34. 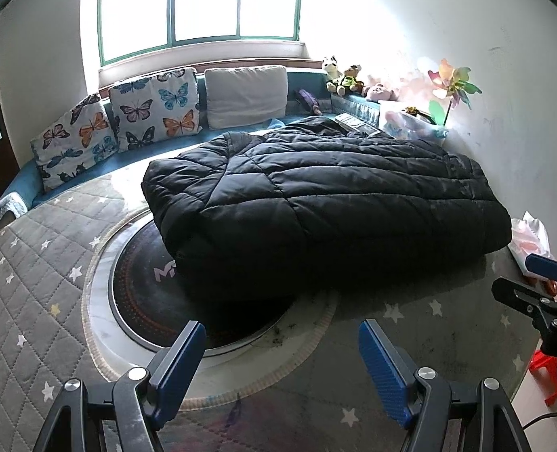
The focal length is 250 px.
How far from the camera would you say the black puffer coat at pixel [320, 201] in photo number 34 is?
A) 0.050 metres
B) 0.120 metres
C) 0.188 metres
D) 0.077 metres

C

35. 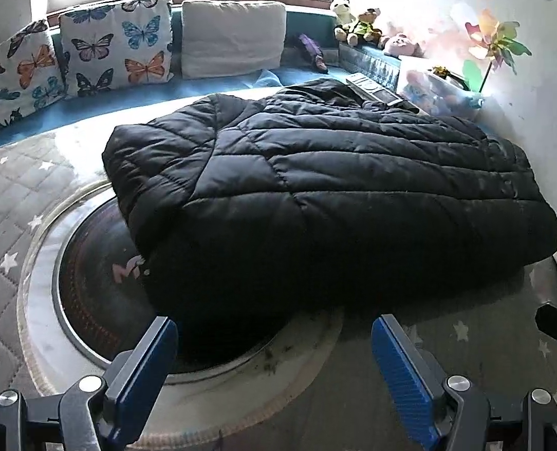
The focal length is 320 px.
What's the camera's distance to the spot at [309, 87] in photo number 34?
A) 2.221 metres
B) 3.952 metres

A

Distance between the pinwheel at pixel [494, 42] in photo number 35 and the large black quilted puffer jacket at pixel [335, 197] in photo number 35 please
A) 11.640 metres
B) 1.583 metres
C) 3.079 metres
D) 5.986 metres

B

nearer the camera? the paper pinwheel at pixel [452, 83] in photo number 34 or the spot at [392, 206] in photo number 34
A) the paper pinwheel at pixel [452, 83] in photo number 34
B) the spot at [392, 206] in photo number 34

B

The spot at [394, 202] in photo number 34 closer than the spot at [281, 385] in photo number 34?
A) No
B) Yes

A

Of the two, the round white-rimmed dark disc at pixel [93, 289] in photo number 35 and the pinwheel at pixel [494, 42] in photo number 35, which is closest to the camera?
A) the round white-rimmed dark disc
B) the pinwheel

A

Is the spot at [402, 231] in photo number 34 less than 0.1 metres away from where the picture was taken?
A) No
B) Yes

A

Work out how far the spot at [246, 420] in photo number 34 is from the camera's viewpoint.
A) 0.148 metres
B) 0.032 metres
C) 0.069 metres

A

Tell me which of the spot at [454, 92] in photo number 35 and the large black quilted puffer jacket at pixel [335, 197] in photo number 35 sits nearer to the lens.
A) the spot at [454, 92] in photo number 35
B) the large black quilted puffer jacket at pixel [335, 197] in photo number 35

B

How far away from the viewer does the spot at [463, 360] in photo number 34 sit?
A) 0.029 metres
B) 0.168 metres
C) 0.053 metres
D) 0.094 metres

B

